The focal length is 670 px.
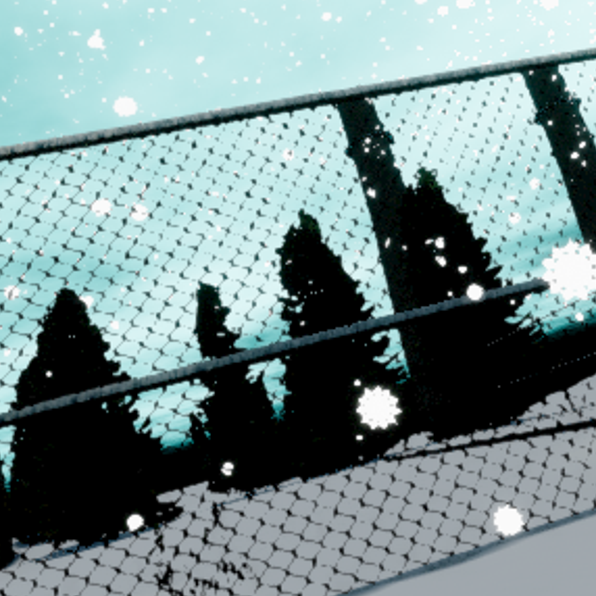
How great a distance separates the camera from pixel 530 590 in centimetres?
278

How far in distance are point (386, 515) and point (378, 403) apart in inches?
271

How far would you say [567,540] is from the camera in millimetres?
3428

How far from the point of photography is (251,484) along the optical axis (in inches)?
1318

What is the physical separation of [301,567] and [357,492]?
9.38 meters

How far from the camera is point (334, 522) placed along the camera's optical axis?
9462 millimetres

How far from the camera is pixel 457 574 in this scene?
3420 mm

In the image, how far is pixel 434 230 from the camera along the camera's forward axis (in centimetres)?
3213

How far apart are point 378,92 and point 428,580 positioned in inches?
119

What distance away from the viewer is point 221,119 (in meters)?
4.29

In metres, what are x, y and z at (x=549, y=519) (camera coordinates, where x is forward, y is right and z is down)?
(3.91, 1.43, 1.25)

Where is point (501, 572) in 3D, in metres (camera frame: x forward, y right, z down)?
(3.15, 0.93, 1.25)

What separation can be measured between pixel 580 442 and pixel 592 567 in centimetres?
860

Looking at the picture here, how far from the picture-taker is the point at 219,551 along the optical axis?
10088 mm

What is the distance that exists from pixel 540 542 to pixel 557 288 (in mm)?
1953

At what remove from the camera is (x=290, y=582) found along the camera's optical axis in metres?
4.54

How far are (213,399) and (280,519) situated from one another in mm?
22898

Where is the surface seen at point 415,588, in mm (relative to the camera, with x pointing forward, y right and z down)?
(3394, 581, 1424)
